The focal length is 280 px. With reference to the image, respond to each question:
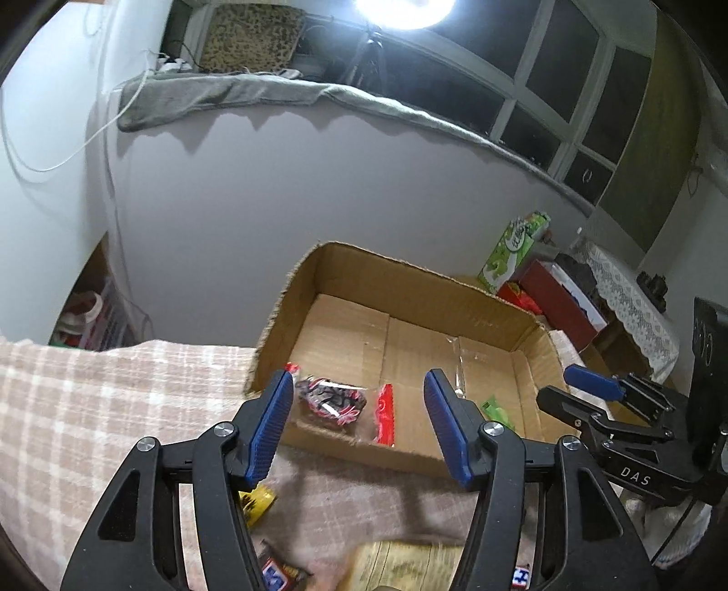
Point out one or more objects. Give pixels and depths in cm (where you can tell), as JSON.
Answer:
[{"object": "green wrapped snack", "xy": [498, 411], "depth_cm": 22.6}, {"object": "open cardboard box", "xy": [409, 272], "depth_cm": 26.2}, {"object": "dark round snack", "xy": [329, 402], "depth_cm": 17.0}, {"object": "beige packet", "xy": [404, 564]}]

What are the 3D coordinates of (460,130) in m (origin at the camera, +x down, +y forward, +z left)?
(-0.391, 0.522, -0.230)

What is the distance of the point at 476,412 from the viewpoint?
8.6 cm

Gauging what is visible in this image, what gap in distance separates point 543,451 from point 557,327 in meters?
0.823

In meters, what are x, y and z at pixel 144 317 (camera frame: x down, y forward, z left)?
(0.042, 0.629, 0.616)

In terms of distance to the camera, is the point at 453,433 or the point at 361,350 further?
the point at 361,350

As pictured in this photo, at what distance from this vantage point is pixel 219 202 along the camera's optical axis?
0.500 m

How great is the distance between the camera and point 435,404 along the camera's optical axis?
9.9 cm

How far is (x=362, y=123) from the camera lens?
1.545 ft

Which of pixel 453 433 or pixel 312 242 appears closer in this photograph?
pixel 453 433

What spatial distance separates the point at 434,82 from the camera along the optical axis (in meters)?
1.015

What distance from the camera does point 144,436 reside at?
13.8 centimetres

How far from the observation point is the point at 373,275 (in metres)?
0.267

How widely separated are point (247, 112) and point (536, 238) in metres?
0.830

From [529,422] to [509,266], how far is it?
68.9 cm

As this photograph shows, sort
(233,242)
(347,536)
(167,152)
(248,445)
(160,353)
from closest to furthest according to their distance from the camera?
(248,445), (347,536), (160,353), (167,152), (233,242)

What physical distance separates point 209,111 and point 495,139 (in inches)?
60.53

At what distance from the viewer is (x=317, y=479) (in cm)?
16.3
